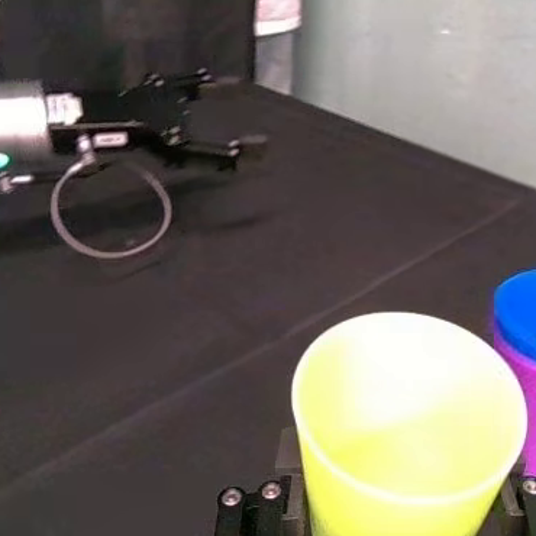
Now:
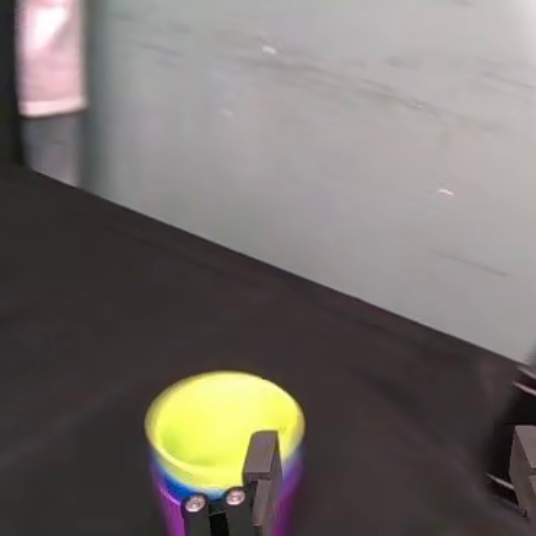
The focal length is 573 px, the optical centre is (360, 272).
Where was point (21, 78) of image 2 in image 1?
[257, 0]
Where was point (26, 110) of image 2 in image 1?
[258, 31]
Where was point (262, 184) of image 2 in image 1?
[476, 105]
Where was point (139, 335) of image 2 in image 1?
[396, 233]
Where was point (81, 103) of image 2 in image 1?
[297, 23]
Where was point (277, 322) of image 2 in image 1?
[526, 231]
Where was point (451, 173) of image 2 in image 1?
out of view
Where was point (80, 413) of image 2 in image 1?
[359, 295]
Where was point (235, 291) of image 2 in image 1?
[478, 201]
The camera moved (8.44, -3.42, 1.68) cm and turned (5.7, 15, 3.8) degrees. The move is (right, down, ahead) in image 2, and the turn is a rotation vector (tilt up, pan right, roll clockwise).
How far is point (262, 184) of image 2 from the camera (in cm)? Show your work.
In image 1: (476, 105)
Lens distortion: small
Without the rotation = (476, 105) rotated by (-5.7, -15, -3.8) degrees = (314, 166)
Parallax in x = 314 − 262 = 52 px
Pixels from centre = 314 − 360 = -46 px
Depth = (focal length × move right − pixels from centre × move ahead) ÷ parallax = (573 × 8.44 − (-46) × 1.68) ÷ 52 = (4836.12 − (-77.28)) ÷ 52 = 4913.4 ÷ 52 = 94.5 cm
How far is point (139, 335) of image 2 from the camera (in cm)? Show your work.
In image 1: (396, 233)
Lens distortion: small
Without the rotation = (396, 233) rotated by (-5.7, -15, -3.8) degrees = (244, 293)
Parallax in x = 244 − 139 = 105 px
Pixels from centre = 244 − 360 = -116 px
Depth = (focal length × move right − pixels from centre × move ahead) ÷ parallax = (573 × 8.44 − (-116) × 1.68) ÷ 105 = (4836.12 − (-194.88)) ÷ 105 = 5031 ÷ 105 = 47.9 cm
